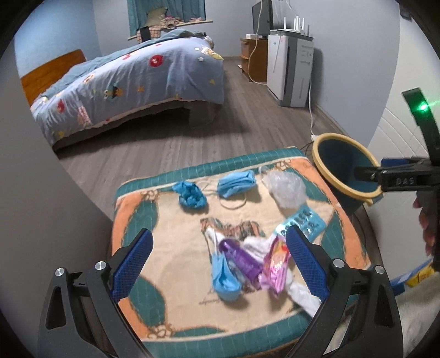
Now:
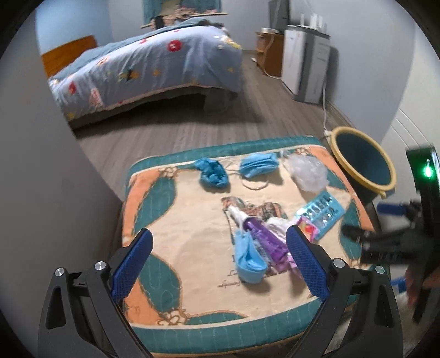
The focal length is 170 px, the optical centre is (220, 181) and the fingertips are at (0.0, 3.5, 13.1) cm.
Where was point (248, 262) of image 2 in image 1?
[223, 282]
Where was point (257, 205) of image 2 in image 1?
[235, 224]
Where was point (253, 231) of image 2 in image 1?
[229, 252]
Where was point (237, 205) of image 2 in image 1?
[214, 226]
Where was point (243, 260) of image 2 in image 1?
[217, 281]
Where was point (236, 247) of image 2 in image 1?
[213, 268]
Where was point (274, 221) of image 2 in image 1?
[250, 240]
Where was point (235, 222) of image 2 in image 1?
[212, 243]
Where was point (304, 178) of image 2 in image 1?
[281, 195]
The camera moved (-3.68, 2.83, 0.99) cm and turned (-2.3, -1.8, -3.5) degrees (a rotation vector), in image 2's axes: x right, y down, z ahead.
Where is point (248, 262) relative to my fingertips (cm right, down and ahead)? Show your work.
Match in image 1: (223, 282)
Lens distortion: too large to triangulate
Estimated depth ~ 21.7 cm
Right of the camera ~ 3.9 cm
Down from the camera ~ 11.3 cm
Offset = (right, down, depth) - fingertips = (3.9, 11.3, 21.7) - (0.0, 3.5, 13.1) = (3.9, 7.8, 8.6) cm
Between the fingers? no
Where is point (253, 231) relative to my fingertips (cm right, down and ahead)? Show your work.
Match in image 1: (229, 252)
Lens distortion: too large to triangulate
Estimated depth ~ 25.5 cm
Right of the camera ~ 5.3 cm
Down from the camera ~ 7.8 cm
Offset = (right, down, depth) - fingertips = (5.3, 7.8, 25.5) - (0.0, 3.5, 13.1) = (5.3, 4.3, 12.4) cm
Between the fingers? no
